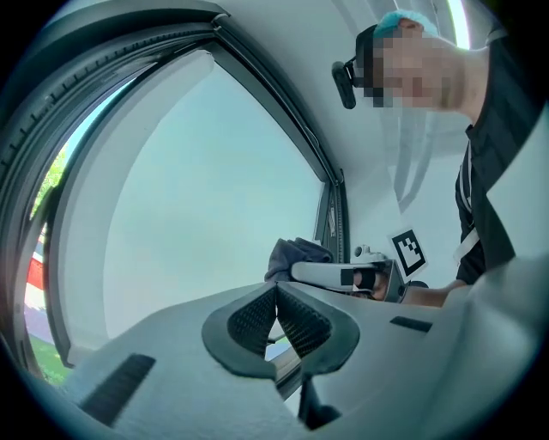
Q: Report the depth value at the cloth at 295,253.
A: Approx. 161 mm.
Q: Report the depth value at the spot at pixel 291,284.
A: Approx. 96 mm.
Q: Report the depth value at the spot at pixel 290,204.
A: Approx. 487 mm.
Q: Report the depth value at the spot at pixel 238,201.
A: Approx. 318 mm.
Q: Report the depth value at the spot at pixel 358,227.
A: Approx. 585 mm.
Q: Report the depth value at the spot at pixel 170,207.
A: Approx. 202 mm.
